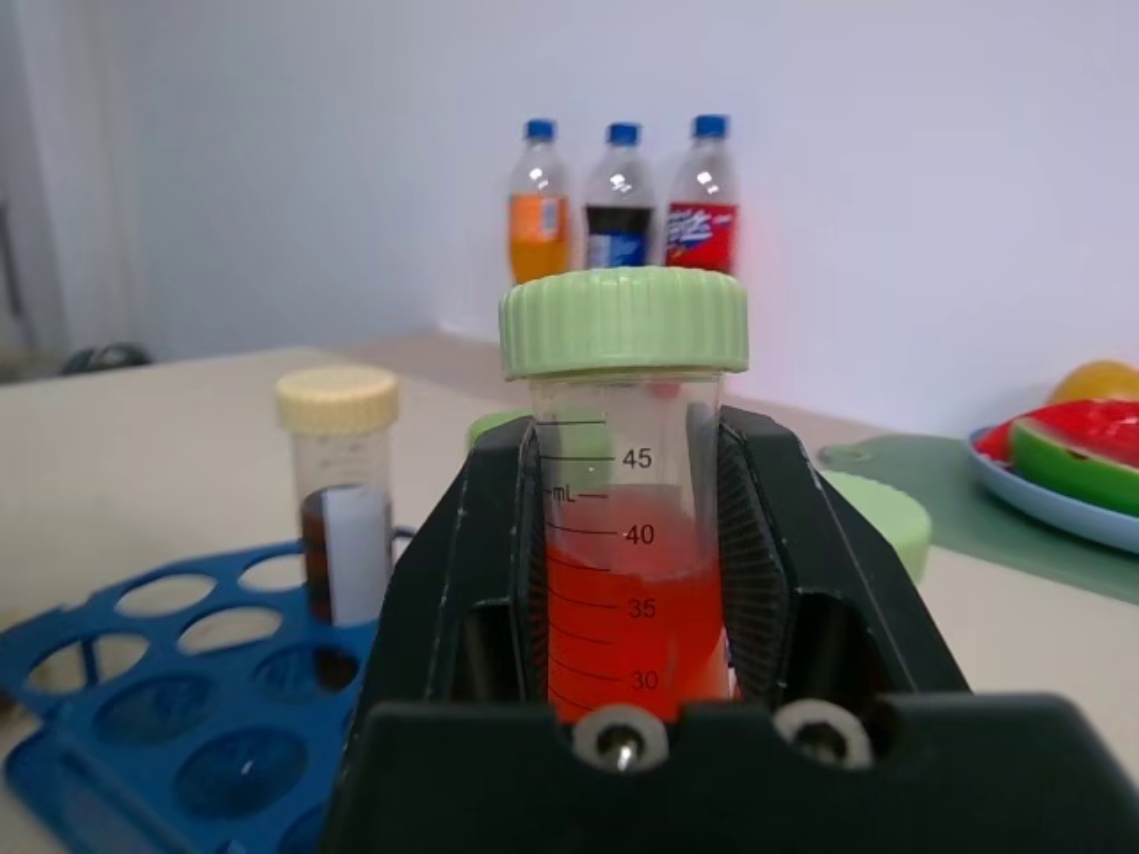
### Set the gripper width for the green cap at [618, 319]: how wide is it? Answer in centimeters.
That'd be about 1.1 centimeters.

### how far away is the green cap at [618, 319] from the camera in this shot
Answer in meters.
Somewhere near 0.080 meters.

